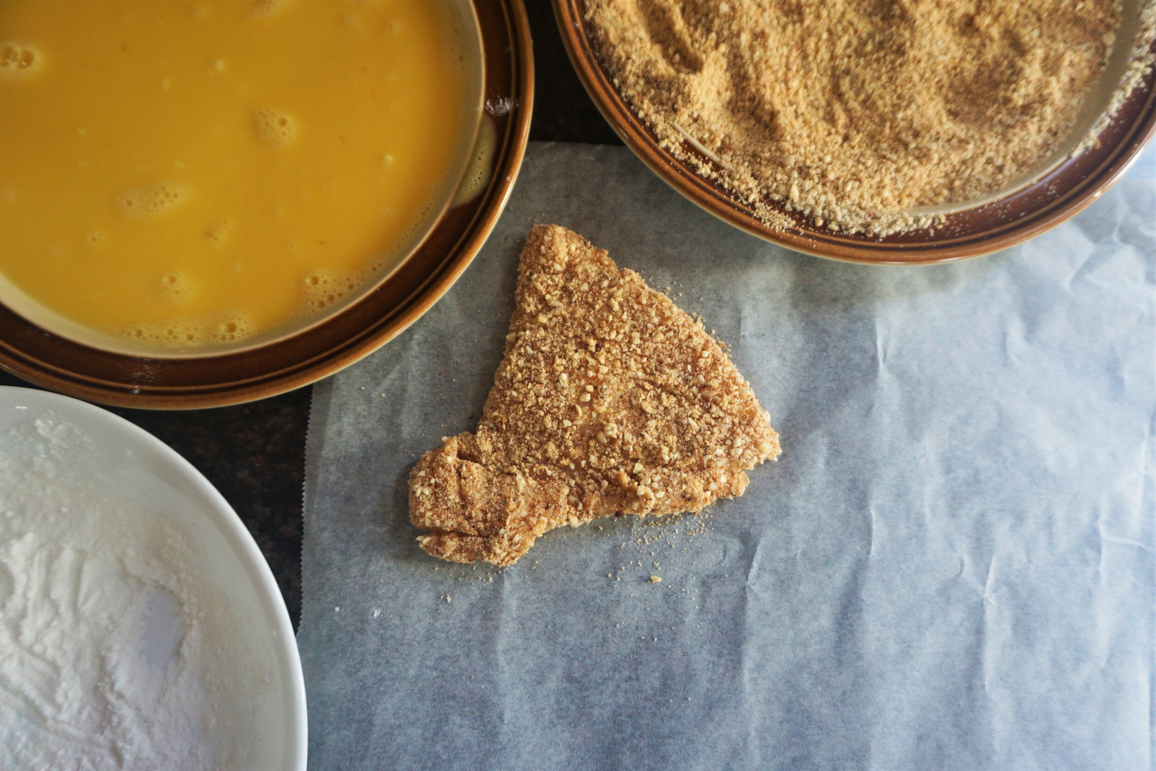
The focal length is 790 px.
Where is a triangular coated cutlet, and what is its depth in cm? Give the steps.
Position in the image: (590, 413)
Endpoints: (420, 527), (708, 336)
Apparent span = sqrt((708 - 420)^2 + (527 - 336)^2) = 346 px
Real span ≈ 12.0 cm
Depth = focal length * real span / apparent span = 790 * 12.0 / 346 = 27.4 cm
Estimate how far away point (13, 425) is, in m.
0.252
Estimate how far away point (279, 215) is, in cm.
25.5
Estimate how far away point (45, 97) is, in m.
0.253
